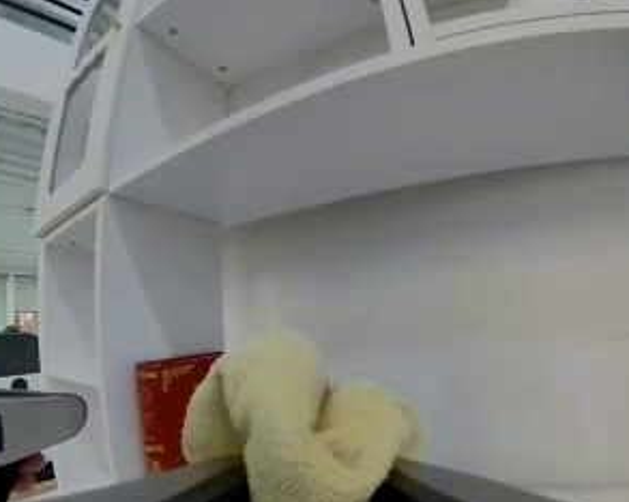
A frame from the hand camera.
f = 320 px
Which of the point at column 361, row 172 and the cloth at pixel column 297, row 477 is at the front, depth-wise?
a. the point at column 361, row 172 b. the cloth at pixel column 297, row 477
b.
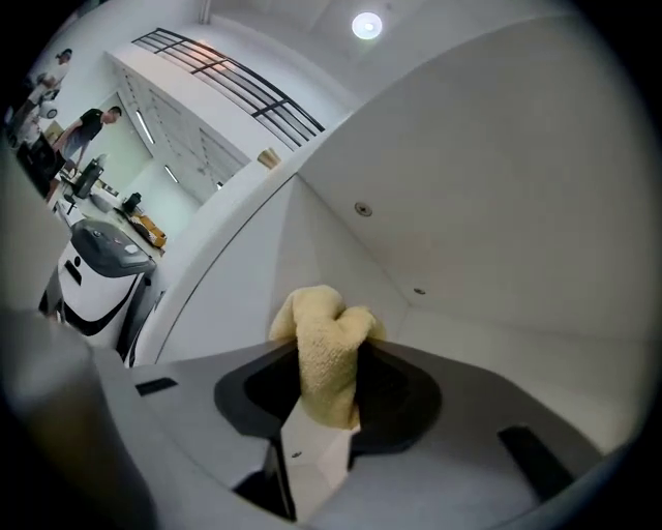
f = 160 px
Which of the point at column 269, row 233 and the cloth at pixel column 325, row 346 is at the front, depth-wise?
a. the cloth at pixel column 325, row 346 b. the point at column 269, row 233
a.
